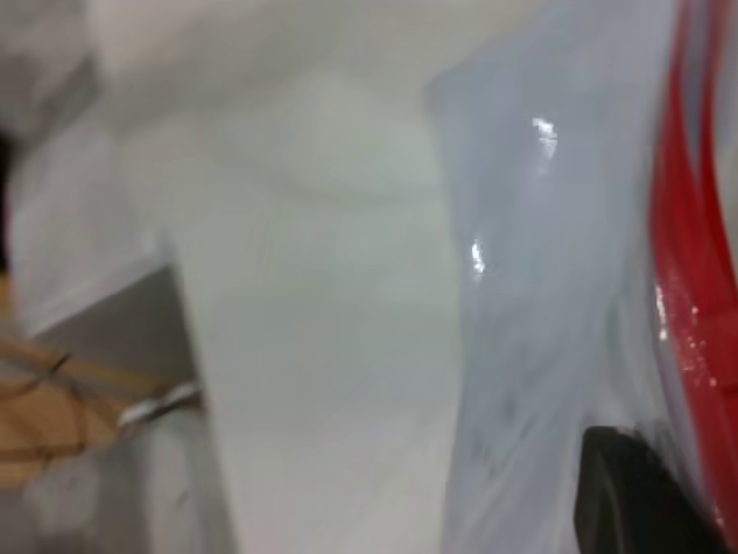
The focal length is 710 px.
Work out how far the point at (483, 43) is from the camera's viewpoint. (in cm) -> Around 39.4 cm
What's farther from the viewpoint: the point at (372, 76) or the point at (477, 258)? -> The point at (372, 76)
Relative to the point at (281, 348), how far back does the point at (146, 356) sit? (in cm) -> Around 83.8 cm
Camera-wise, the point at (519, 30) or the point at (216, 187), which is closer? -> The point at (519, 30)
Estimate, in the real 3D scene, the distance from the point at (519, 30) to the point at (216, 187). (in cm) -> Around 20.6 cm
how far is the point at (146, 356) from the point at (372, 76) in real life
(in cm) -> Around 93.5 cm
